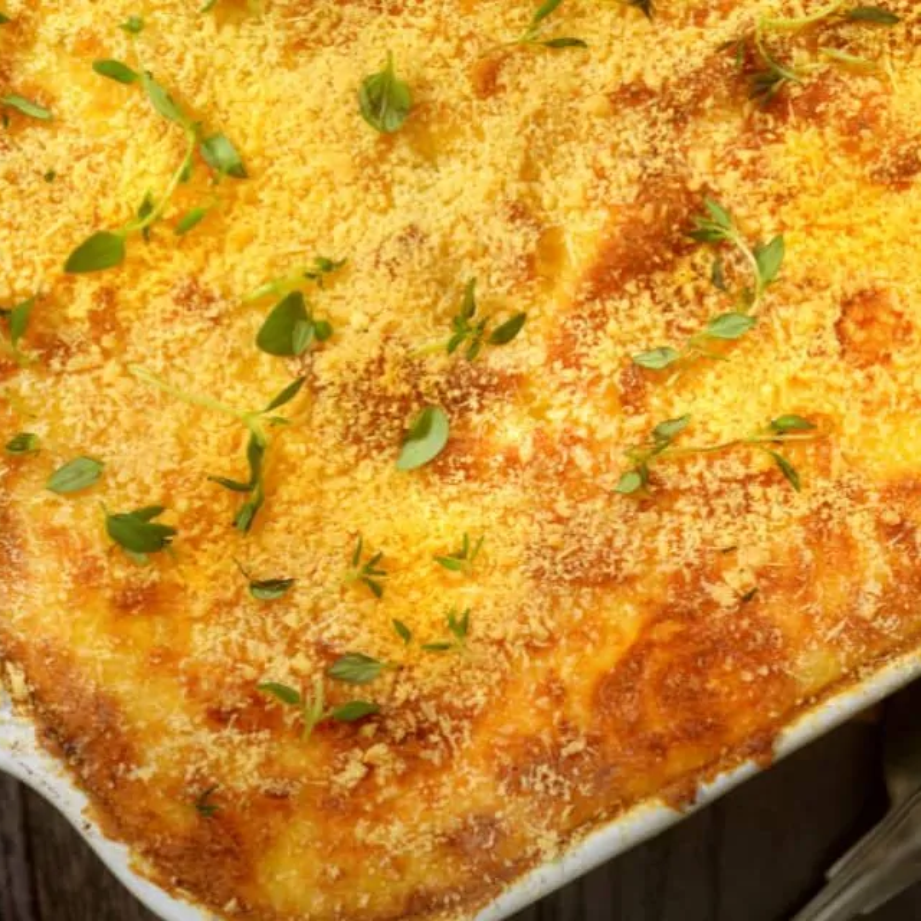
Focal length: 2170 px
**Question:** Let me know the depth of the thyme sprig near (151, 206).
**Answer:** About 38.1cm.

